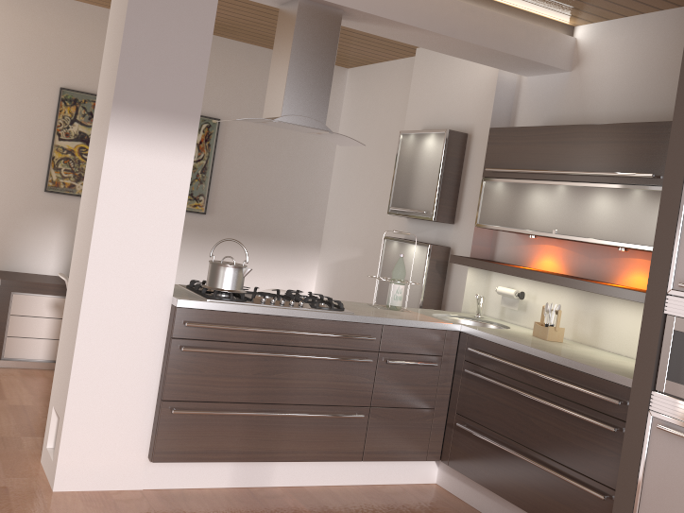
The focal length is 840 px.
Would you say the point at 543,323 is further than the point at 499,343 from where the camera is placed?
Yes

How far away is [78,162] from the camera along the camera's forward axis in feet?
21.2

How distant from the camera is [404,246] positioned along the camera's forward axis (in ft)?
18.6

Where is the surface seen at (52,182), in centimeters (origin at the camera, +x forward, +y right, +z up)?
(640, -220, 56)

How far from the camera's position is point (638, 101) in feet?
14.3

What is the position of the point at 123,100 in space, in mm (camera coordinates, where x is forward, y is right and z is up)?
(3705, -968, 691)

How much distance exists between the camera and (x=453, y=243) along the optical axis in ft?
17.8

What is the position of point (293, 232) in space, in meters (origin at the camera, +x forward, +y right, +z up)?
(7.36, -0.43, 0.21)

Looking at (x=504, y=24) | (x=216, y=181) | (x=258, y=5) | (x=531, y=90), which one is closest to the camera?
(x=504, y=24)

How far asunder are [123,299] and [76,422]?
0.58 m

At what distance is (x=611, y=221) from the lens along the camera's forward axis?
4014 millimetres

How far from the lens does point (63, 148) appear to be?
6.41 metres

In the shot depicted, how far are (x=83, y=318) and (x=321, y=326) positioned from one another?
3.72ft

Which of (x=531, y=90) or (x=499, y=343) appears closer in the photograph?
(x=499, y=343)

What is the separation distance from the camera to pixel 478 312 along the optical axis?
16.7ft

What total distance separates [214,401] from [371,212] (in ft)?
10.1

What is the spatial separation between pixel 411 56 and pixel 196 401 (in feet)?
11.7

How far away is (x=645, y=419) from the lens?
11.0 feet

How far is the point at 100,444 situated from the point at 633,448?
7.57 feet

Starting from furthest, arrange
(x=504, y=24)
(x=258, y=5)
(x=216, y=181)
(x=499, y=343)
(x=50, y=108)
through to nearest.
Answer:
(x=216, y=181)
(x=50, y=108)
(x=258, y=5)
(x=504, y=24)
(x=499, y=343)

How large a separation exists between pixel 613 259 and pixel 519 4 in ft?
4.89

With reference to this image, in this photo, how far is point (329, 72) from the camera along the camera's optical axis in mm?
4217

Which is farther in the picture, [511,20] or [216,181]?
[216,181]
